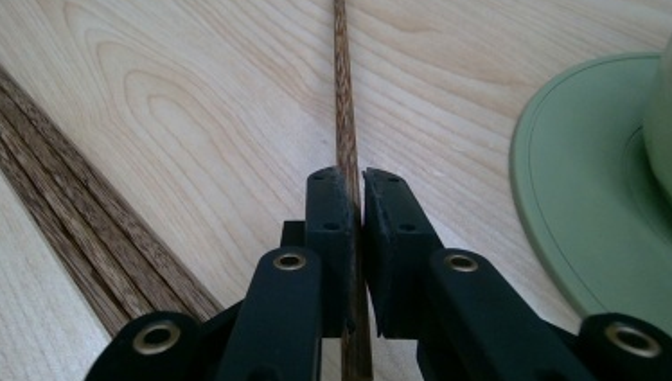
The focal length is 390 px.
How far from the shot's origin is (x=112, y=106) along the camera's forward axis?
0.17m

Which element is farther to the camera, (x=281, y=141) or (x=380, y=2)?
(x=380, y=2)

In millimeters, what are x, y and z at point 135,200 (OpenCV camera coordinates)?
(-74, 4, 142)

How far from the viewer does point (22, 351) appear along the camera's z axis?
0.370 feet

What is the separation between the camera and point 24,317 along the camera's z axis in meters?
0.12

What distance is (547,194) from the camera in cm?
14.2

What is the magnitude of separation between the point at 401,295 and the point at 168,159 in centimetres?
11.4

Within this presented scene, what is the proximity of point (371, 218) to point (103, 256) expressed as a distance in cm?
9.4

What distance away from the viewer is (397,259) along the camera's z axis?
0.08 m

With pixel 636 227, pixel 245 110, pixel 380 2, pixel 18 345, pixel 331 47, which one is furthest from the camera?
pixel 380 2

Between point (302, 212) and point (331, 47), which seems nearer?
point (302, 212)

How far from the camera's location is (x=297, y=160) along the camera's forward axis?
6.01 inches

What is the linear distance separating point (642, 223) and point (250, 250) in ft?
0.44

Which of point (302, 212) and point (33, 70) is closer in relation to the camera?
point (302, 212)

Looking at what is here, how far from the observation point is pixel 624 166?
14.8 cm

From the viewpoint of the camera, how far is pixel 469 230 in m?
0.14

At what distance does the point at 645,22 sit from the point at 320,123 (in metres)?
0.18

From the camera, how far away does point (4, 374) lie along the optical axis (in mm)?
109

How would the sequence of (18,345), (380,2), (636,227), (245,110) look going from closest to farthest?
(18,345) → (636,227) → (245,110) → (380,2)

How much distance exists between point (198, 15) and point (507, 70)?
15.8cm

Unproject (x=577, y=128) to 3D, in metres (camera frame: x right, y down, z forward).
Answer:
(0.096, -0.025, 0.159)

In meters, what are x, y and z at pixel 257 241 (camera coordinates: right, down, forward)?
(-0.027, 0.018, 0.134)

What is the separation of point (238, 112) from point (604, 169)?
0.14m
